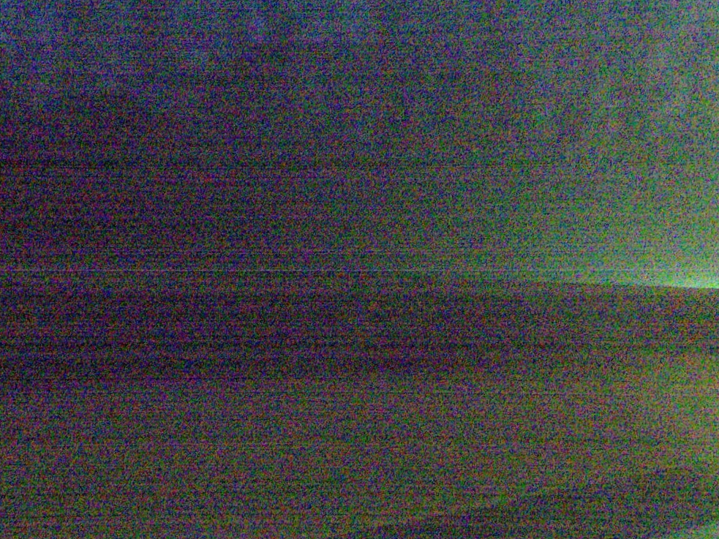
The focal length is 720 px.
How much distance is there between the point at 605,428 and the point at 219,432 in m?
3.77

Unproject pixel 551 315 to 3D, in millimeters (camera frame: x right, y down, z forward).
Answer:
(1996, 475, 7968)

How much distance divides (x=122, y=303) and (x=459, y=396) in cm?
260

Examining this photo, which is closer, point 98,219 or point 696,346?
point 696,346

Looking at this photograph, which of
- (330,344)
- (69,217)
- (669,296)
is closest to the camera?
(330,344)

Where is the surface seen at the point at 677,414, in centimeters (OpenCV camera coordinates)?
(301, 134, 736)

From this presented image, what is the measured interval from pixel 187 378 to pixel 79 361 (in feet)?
2.14

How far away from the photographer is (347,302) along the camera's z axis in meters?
6.60

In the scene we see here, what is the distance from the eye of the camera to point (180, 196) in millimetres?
48221

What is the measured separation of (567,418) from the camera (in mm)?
6286

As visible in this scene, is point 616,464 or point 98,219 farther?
point 98,219

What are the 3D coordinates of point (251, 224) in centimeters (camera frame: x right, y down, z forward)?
(-1154, -457, 7544)

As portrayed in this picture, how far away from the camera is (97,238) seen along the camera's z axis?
33.5 meters

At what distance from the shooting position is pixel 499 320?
24.2 ft

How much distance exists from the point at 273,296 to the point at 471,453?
6.89 ft

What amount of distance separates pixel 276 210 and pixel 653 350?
36.2m

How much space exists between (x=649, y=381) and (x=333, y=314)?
10.1ft

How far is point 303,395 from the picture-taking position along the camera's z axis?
463cm

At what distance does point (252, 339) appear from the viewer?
5.32m

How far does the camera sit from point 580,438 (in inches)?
245

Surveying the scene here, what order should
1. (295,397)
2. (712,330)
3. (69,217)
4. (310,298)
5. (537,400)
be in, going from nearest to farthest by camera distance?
(295,397)
(537,400)
(310,298)
(712,330)
(69,217)

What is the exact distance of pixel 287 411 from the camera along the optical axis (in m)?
4.49
